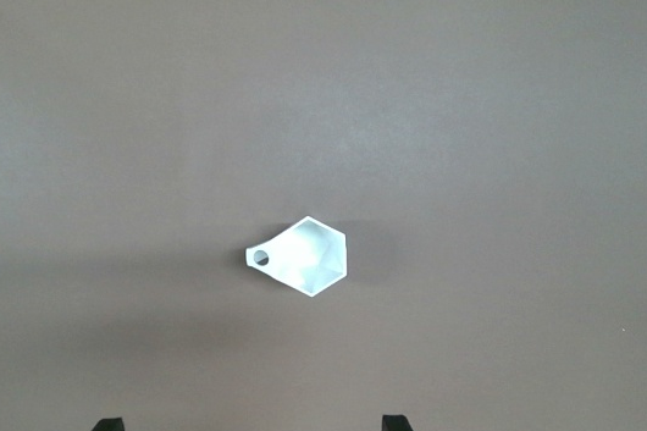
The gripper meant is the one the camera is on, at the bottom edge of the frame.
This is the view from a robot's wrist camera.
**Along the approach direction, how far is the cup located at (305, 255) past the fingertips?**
~40.3 centimeters

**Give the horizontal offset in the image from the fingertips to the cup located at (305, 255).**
Right by 3.9 centimeters

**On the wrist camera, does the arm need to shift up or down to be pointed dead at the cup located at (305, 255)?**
Up

